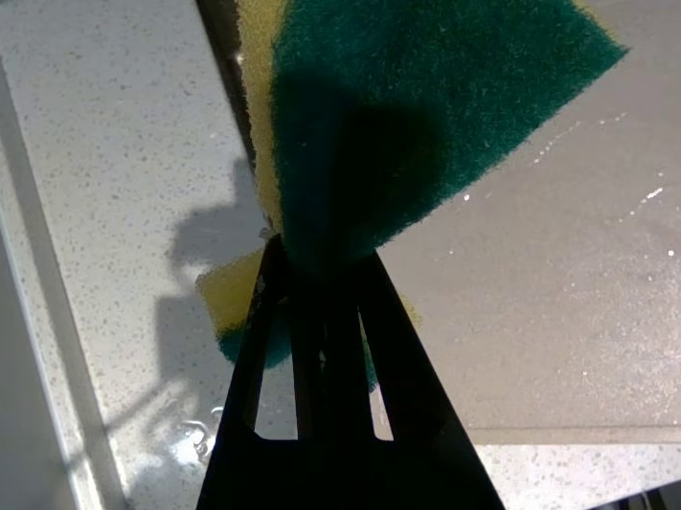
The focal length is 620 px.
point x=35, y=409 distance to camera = 37.0 centimetres
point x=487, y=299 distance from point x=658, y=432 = 14.3 centimetres
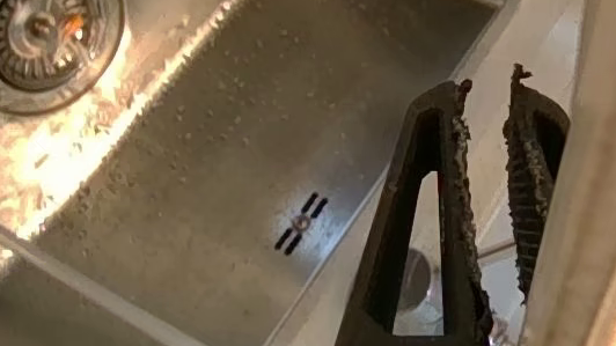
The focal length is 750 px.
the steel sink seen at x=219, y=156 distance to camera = 57.2 centimetres
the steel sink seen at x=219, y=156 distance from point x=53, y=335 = 16.3 centimetres
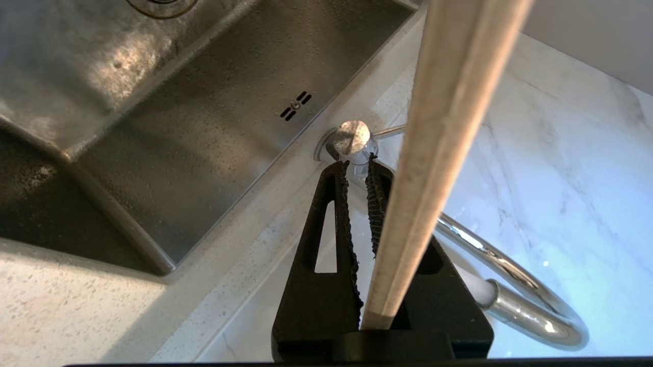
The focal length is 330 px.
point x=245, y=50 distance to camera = 45.0 centimetres
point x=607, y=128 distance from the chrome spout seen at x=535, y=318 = 45.8 centimetres
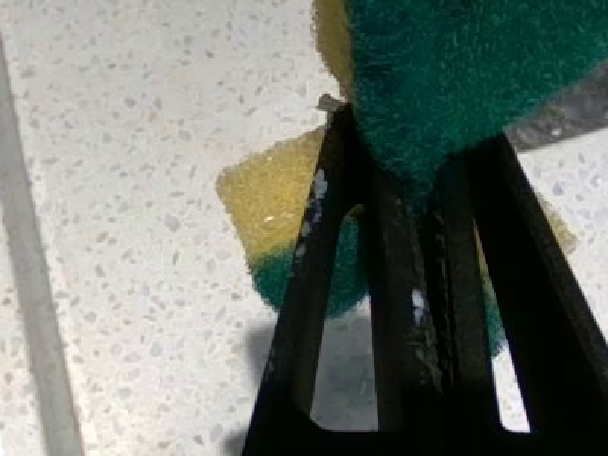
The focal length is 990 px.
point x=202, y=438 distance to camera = 31.7 centimetres
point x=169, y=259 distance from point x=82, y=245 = 3.1 centimetres
